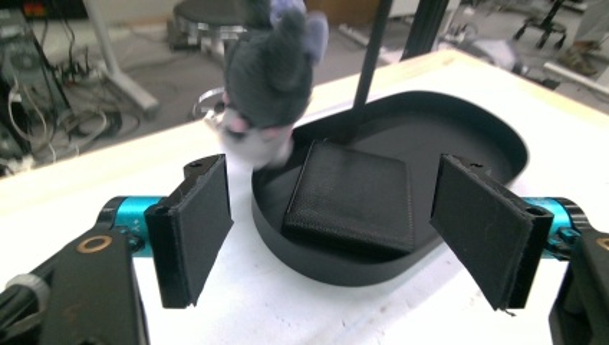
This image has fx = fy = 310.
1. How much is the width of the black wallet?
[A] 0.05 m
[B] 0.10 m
B
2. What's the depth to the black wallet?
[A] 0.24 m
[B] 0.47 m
A
